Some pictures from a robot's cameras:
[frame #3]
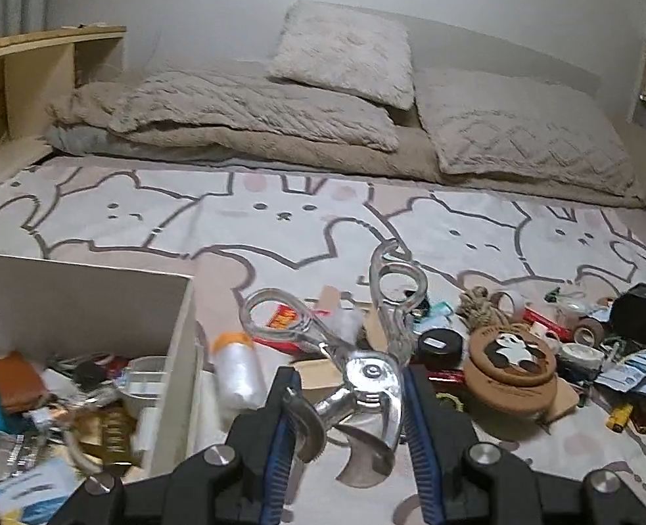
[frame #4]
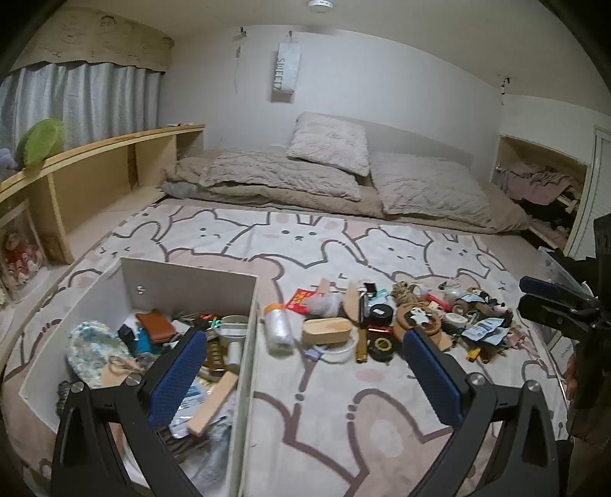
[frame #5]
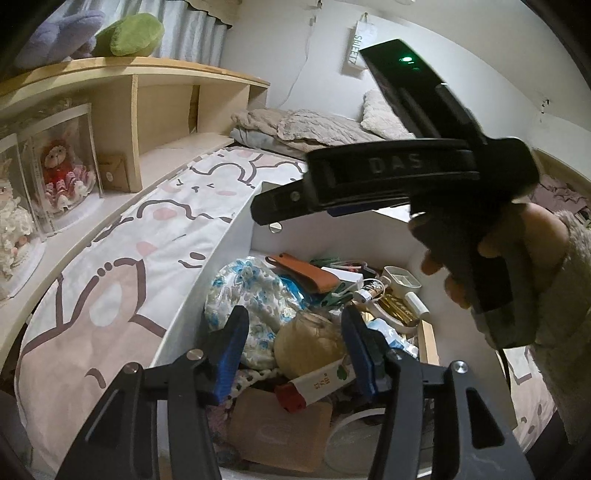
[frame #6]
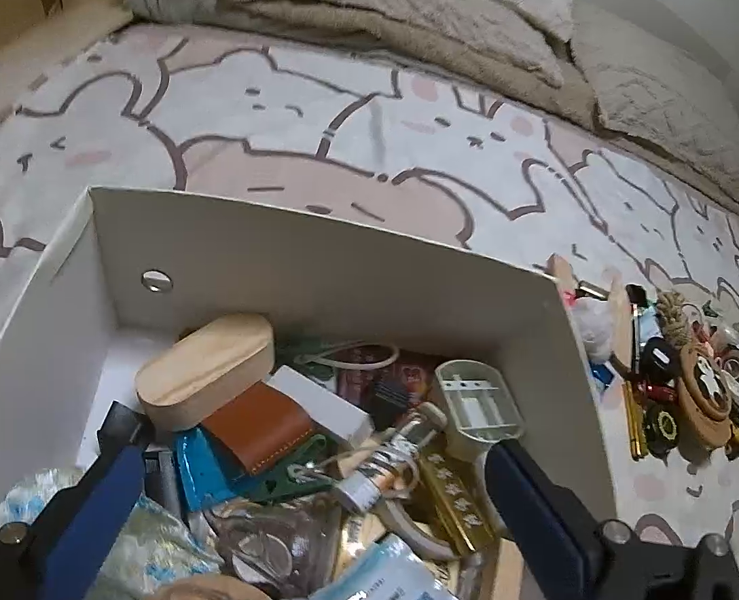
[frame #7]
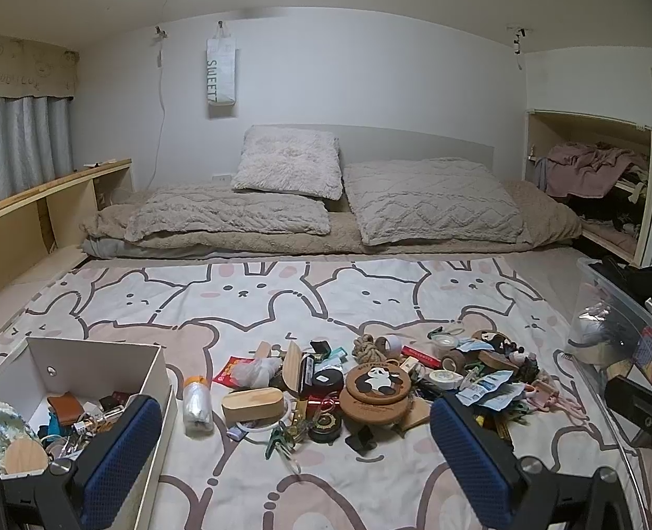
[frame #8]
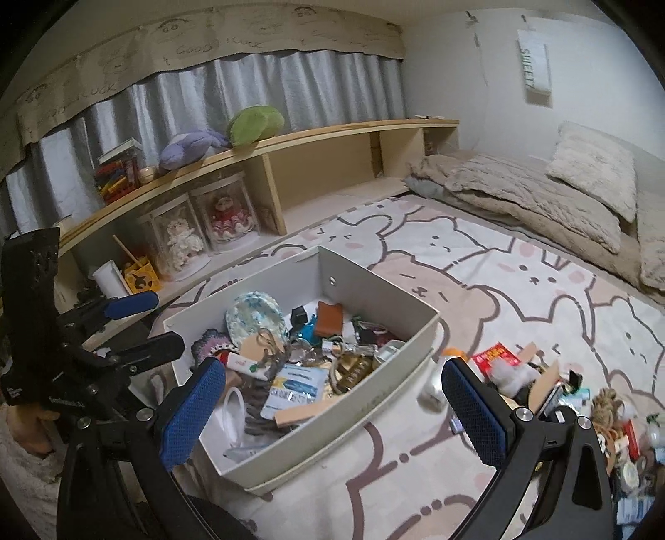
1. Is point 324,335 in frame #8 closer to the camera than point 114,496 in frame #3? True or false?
False
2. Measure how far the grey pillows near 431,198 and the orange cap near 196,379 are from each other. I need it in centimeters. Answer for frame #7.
95.6 cm
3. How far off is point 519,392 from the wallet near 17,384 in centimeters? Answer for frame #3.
44.0 cm
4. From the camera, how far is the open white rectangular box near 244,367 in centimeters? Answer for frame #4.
21.4 cm
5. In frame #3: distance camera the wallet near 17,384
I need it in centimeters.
25.4 cm
